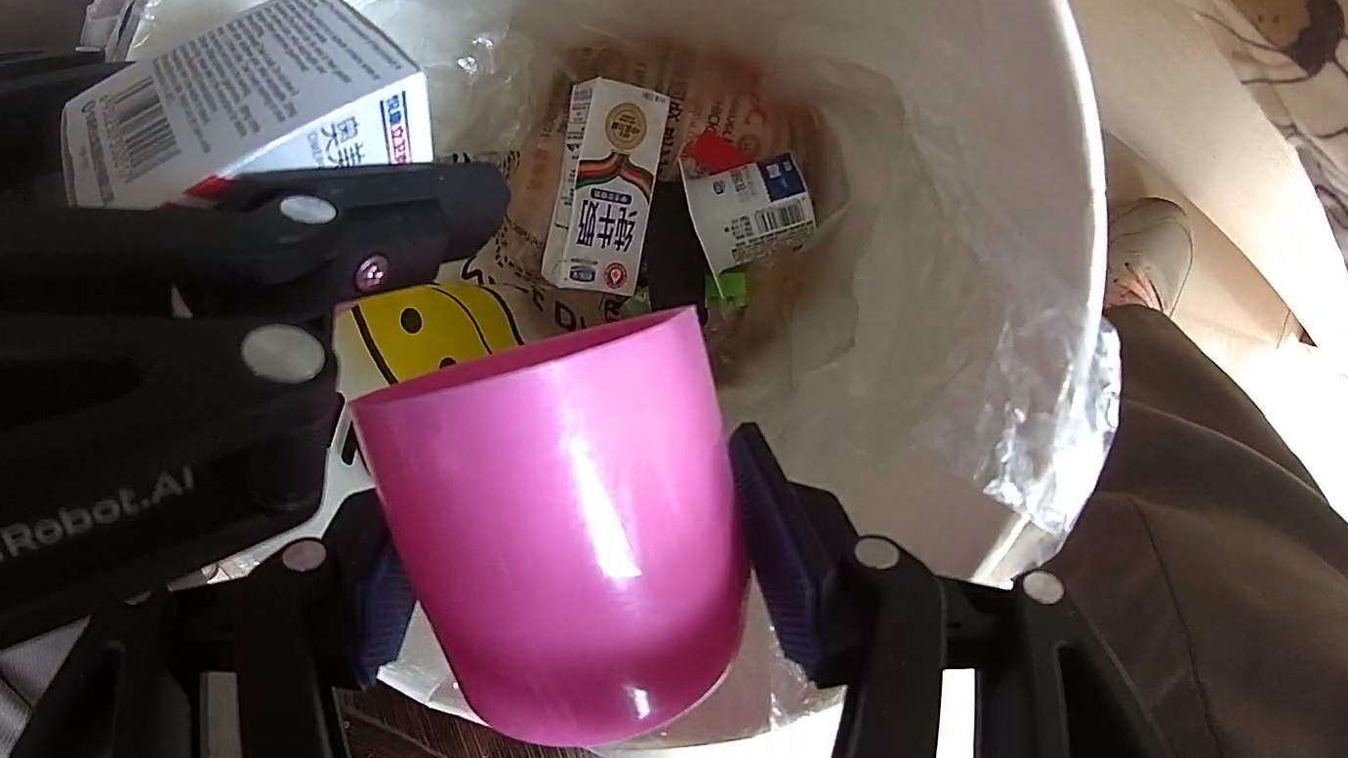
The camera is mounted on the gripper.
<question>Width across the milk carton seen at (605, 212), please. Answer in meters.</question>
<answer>About 0.053m.</answer>
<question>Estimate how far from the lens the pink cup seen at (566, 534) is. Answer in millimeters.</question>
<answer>About 75mm from the camera.</answer>
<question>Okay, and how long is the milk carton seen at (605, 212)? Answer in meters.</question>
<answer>It comes to about 0.117m.</answer>
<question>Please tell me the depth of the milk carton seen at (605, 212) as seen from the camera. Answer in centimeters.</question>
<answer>I'd estimate 32.8cm.</answer>
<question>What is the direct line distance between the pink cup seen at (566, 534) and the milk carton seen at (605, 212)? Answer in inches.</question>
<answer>About 10.4in apart.</answer>
